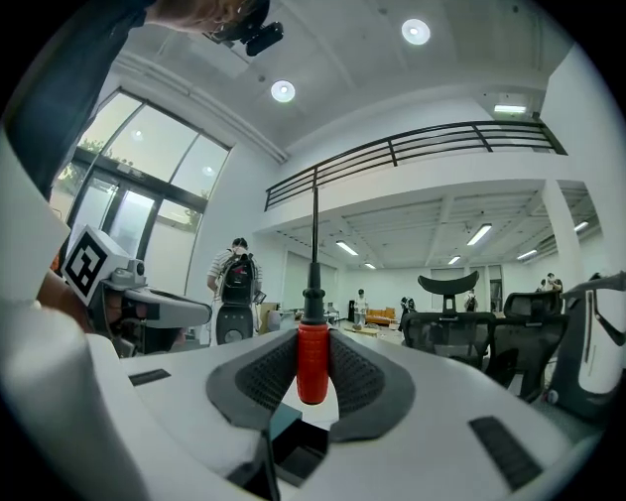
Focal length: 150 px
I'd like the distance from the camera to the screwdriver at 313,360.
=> 83 millimetres
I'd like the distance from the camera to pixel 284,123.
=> 3359 millimetres
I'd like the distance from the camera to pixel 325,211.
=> 2392 millimetres
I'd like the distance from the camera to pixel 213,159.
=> 2815 millimetres
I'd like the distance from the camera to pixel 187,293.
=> 2180 millimetres
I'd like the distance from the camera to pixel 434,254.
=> 3900 millimetres
